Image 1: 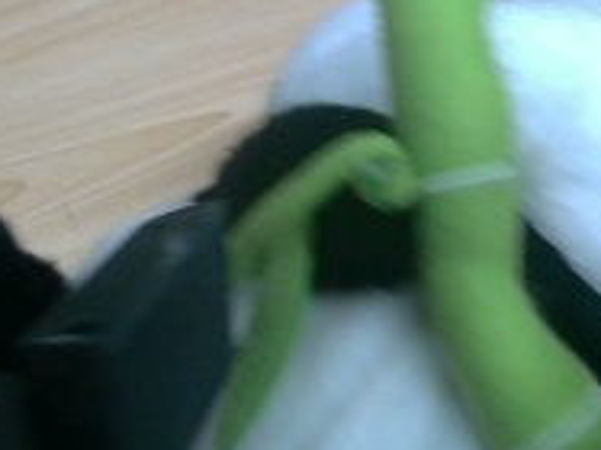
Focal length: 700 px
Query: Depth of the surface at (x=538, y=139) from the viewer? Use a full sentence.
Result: Relative to the camera, the surface at (x=538, y=139) sits at a depth of 12.4 cm.
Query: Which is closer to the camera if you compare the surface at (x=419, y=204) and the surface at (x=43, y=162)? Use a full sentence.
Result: For the surface at (x=419, y=204) versus the surface at (x=43, y=162), closer to the camera is the surface at (x=419, y=204).
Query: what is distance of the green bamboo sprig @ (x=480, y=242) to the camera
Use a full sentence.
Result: By my estimate, the green bamboo sprig @ (x=480, y=242) is 10.2 cm from the camera.
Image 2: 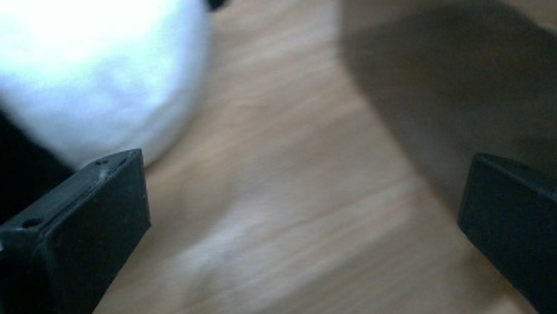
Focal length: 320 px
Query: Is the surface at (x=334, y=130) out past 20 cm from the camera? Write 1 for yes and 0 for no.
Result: 0
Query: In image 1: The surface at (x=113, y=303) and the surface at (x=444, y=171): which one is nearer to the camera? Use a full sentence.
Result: Of the surface at (x=113, y=303) and the surface at (x=444, y=171), nearest the camera position is the surface at (x=113, y=303).
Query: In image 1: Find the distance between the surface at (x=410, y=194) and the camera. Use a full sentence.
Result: The distance between the lens and the surface at (x=410, y=194) is 10.4 cm.
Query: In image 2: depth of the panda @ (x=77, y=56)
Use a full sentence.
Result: The panda @ (x=77, y=56) is at a depth of 8.2 cm.
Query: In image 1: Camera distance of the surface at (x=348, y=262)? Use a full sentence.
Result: The camera is separated from the surface at (x=348, y=262) by 11.4 cm.
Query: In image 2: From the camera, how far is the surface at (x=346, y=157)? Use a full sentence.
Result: The scene depth at the surface at (x=346, y=157) is 14.9 cm.
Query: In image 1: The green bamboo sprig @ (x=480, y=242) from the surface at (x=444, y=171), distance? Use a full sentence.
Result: Measured in 3D, the distance from the green bamboo sprig @ (x=480, y=242) to the surface at (x=444, y=171) is 1.2 cm.
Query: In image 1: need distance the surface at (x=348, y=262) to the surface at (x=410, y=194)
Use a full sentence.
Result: Measured point to point, the surface at (x=348, y=262) and the surface at (x=410, y=194) are 1.7 cm apart.
